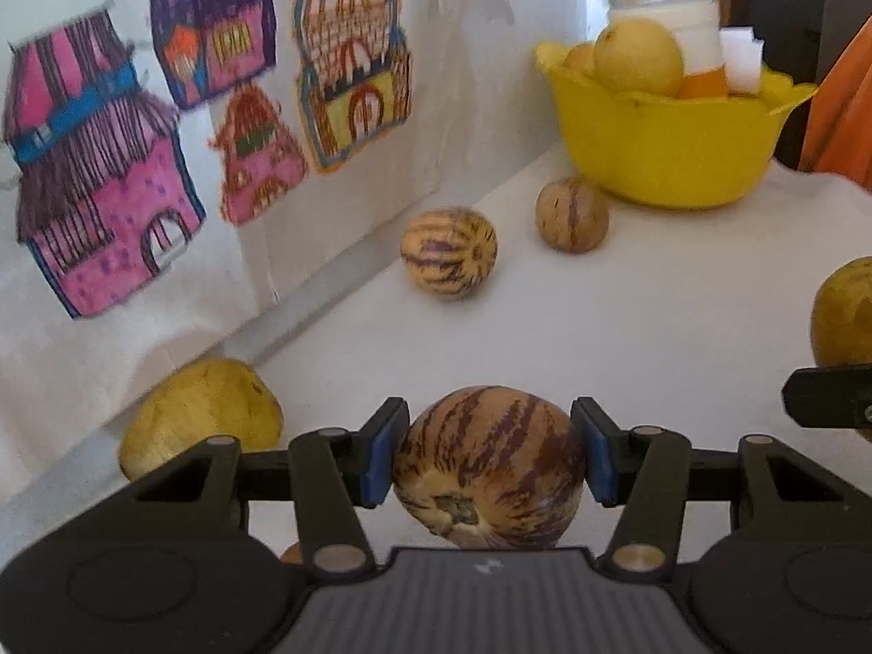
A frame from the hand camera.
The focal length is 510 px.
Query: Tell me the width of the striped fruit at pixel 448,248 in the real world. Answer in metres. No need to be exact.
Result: I'd put it at 0.05 metres.
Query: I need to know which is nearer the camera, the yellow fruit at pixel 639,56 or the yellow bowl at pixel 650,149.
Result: Pretty sure it's the yellow fruit.
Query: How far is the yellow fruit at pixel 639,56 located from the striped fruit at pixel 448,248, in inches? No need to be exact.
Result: approx 6 inches
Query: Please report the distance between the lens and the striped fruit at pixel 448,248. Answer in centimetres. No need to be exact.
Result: I'd estimate 26 centimetres.
